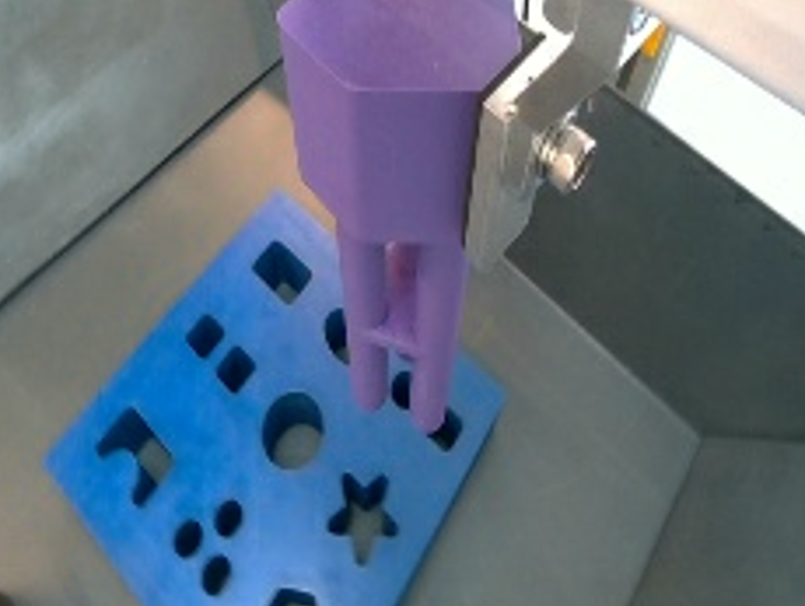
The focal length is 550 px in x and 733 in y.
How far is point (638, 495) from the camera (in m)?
0.413
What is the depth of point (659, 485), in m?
0.417
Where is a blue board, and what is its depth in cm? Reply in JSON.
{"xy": [229, 471], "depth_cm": 36.3}
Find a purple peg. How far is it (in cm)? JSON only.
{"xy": [390, 54], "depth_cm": 12.2}
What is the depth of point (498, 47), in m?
0.120
